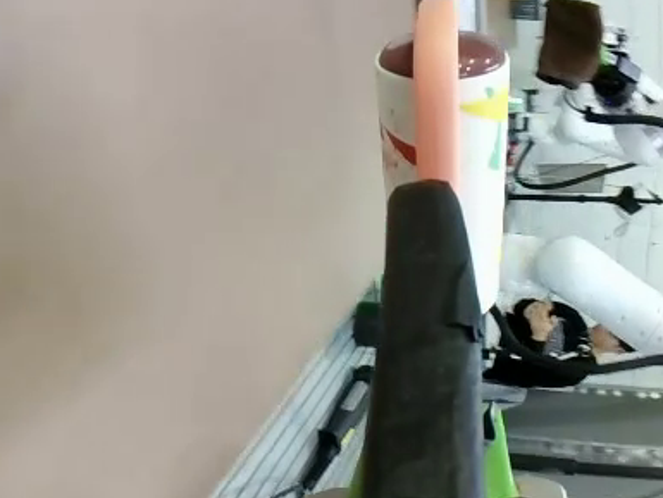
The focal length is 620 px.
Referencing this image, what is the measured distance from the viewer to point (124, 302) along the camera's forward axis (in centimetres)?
29.8

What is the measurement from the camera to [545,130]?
2.199 m

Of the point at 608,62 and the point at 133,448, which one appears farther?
the point at 608,62

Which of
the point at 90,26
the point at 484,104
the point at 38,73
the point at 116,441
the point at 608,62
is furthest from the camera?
the point at 608,62

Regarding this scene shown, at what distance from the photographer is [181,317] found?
1.133 ft

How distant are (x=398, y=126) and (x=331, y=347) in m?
0.786

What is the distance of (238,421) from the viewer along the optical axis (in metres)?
0.412

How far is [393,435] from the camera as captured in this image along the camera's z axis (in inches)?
3.93

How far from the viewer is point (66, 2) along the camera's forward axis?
0.799 feet

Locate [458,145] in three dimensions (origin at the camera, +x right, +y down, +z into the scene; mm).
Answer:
(36, -29, 171)

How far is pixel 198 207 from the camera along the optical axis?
0.357 meters

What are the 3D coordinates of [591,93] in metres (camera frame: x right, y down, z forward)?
(0.476, -0.296, 1.061)

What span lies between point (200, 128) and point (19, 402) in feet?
0.610

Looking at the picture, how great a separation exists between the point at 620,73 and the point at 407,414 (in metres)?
1.030

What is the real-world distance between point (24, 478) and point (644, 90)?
3.831ft

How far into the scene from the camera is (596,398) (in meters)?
4.360

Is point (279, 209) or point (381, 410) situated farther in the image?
point (279, 209)

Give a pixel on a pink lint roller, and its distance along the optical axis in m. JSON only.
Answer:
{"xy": [436, 140], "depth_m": 0.168}
